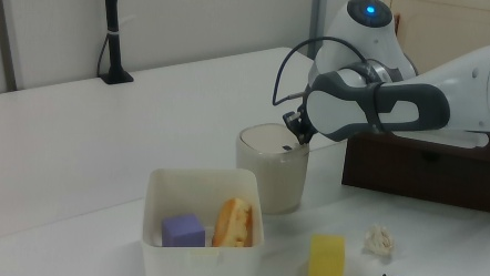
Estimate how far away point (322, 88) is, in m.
0.958
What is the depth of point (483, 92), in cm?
79.2
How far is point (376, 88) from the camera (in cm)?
89.1
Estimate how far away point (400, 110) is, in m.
0.863
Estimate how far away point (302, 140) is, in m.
1.280
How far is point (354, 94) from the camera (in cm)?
91.5
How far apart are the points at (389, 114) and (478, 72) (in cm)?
13.0
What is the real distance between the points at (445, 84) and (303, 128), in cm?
45.8
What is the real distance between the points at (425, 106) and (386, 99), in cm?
6.1
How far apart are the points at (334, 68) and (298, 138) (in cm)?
24.2
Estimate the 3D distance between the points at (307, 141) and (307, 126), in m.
0.069
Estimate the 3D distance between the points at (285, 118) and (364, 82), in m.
0.262
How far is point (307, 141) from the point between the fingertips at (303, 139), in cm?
1.1
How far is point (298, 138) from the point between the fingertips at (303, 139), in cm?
2.6
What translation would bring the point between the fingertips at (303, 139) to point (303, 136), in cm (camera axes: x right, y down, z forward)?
0.0, -0.1, -2.6
